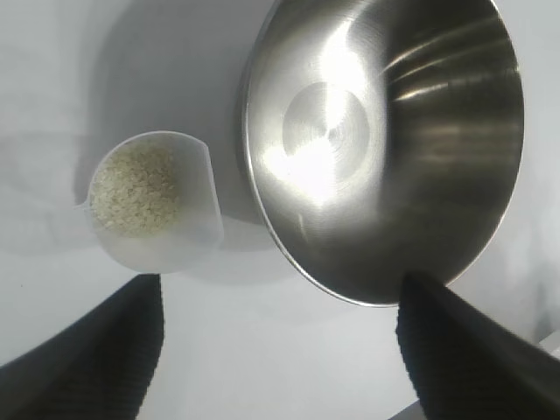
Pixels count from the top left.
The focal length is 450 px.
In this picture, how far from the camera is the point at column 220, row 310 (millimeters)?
338 mm, roughly.

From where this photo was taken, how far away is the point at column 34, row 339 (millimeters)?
I'd estimate 280 mm.

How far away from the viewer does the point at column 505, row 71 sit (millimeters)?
295 mm or so.

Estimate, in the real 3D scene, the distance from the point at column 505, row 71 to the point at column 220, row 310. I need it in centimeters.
They're about 25.6 cm apart.

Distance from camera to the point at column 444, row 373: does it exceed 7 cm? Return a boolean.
true

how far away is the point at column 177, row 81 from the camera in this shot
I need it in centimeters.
30.7 cm, roughly.

